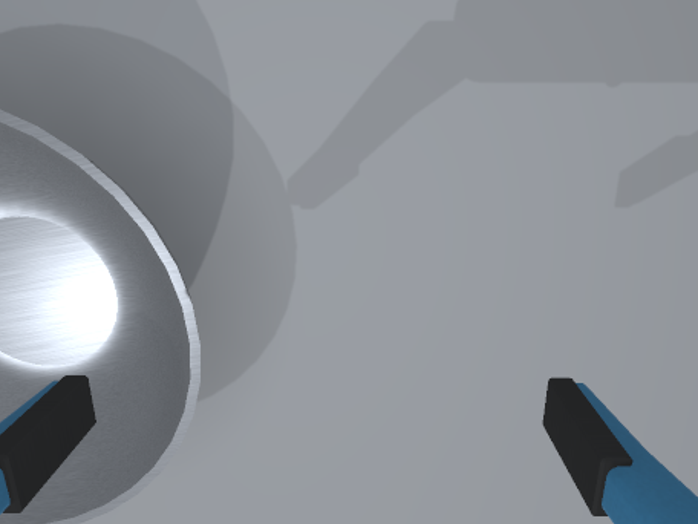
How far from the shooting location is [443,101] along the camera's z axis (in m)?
0.167

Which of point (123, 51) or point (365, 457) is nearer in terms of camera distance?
point (123, 51)

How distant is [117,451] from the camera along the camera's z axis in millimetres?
180

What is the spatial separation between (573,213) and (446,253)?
0.153ft

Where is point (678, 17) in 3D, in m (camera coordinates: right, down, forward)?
(0.104, -0.077, 0.158)

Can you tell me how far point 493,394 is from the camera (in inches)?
7.90

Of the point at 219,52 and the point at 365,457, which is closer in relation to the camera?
the point at 219,52

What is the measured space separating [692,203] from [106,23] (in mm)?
205

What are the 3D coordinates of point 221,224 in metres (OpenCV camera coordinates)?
(-0.045, -0.013, 0.181)

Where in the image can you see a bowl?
(75, 316)

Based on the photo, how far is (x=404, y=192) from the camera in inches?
6.95

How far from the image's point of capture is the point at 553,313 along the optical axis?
0.622 feet

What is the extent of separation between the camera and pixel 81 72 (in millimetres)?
167

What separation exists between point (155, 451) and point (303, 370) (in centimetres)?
5.9

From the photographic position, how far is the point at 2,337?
19.2 centimetres

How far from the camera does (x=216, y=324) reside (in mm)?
193

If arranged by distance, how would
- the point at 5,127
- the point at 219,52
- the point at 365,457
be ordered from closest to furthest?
the point at 5,127 < the point at 219,52 < the point at 365,457
